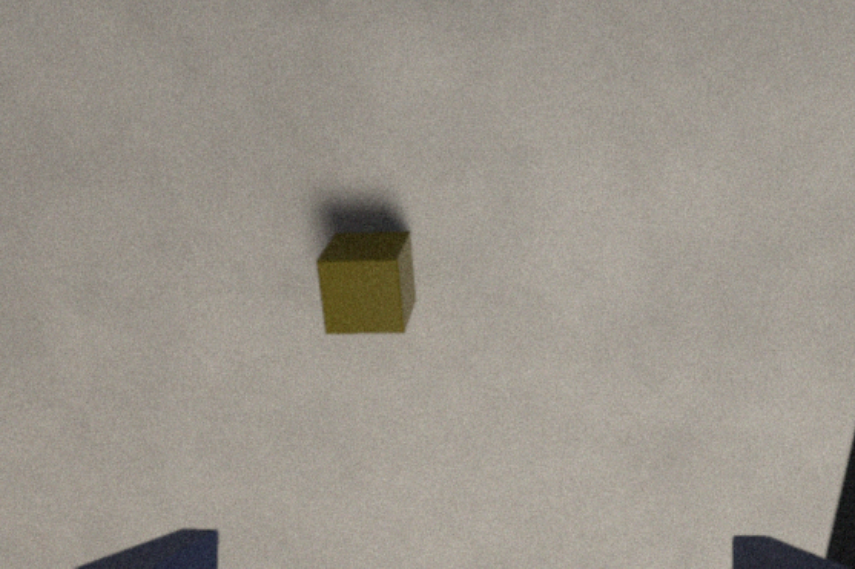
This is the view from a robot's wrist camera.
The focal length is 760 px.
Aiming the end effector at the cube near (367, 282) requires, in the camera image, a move up.
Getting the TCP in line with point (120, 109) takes 5.5 inches left and 3.7 inches up.
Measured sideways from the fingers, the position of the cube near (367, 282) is 1.6 inches left.
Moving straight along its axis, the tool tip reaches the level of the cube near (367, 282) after 5.7 inches.
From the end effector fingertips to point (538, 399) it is 7.6 inches.
